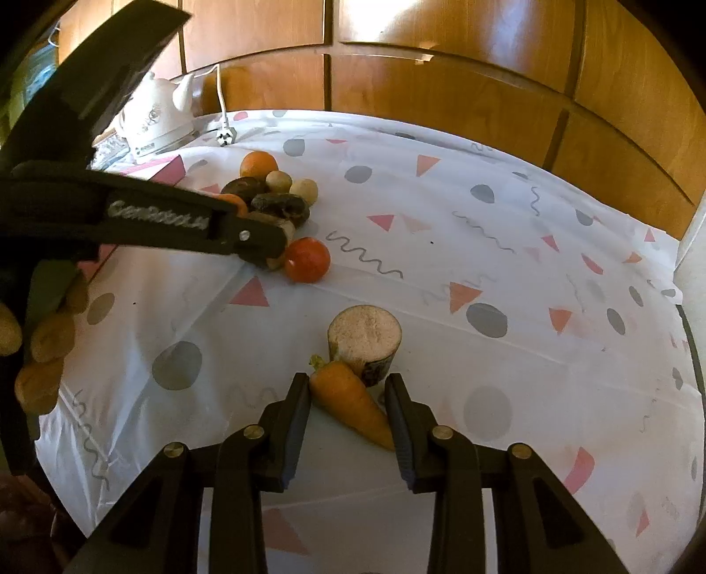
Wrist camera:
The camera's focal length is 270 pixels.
1. Does the small carrot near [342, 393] have to move farther from or closer to the camera to get to the white electric kettle?
farther
2. Using the white electric kettle as the anchor, say whether the small carrot is right or left of it in the image.
right
3. Is the red tomato near [307, 260] too wide for the jaws at an opening of 0.012 meters?
yes
